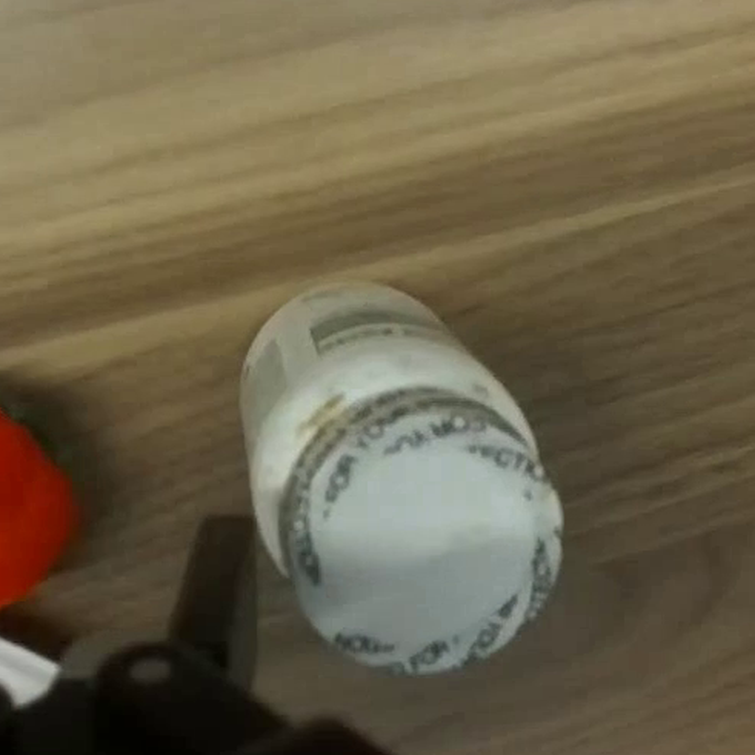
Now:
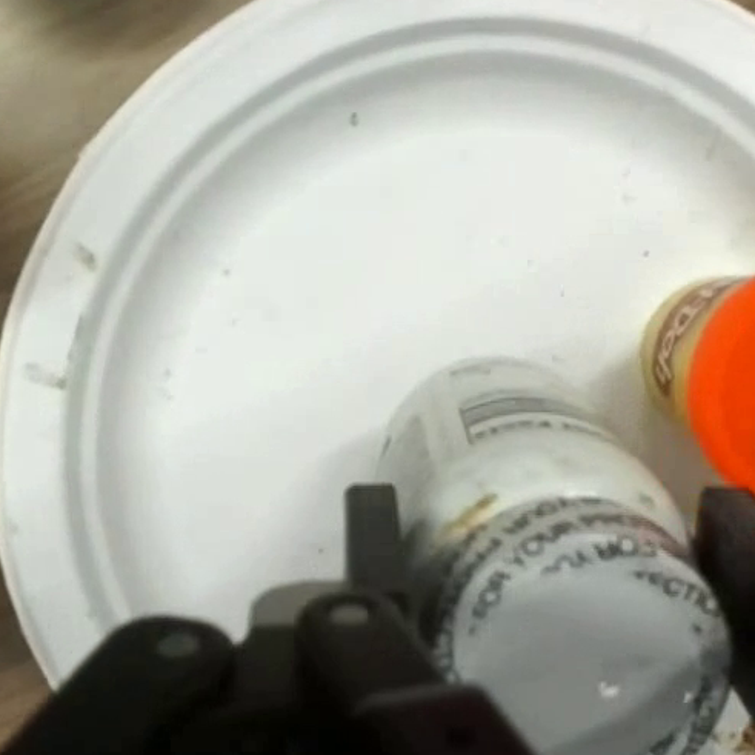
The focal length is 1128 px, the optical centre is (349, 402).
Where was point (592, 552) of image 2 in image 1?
moved
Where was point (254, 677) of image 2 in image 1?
on the gripper
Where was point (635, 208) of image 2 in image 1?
out of view
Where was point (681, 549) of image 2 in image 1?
moved
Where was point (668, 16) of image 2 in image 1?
out of view
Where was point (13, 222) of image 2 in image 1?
out of view
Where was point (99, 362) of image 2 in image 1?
out of view
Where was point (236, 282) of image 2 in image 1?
out of view
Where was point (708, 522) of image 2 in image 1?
on the gripper
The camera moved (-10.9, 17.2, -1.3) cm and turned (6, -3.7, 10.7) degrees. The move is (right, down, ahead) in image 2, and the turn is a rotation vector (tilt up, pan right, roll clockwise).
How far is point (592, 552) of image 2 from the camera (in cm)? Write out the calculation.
Same point in image 1: it moved, so can't triangulate
Depth by eye ≈ 13.9 cm
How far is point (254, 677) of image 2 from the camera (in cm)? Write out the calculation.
Same point in image 1: it moves with the camera, so can't triangulate
Depth by eye ≈ 12.1 cm
